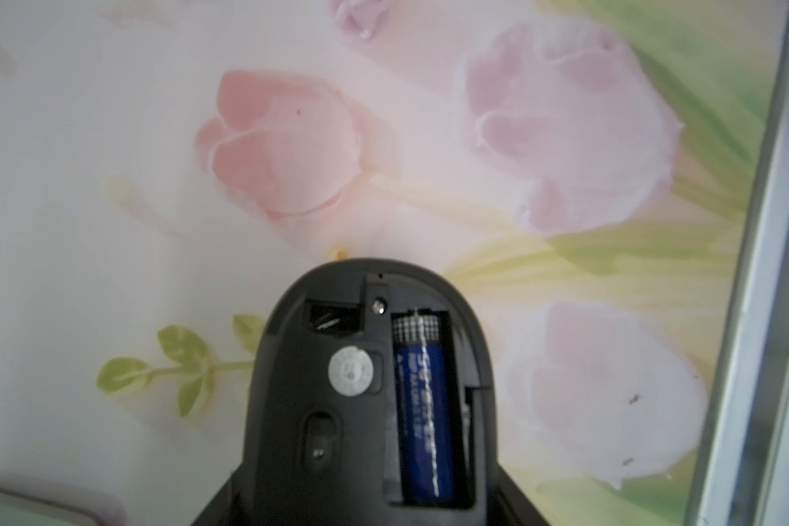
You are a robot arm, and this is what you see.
I need the offset from my fingertips to the blue battery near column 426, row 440 along my own left/right, up/down and forward/back axes.
0.013 metres to the right, 0.027 metres up, 0.014 metres back
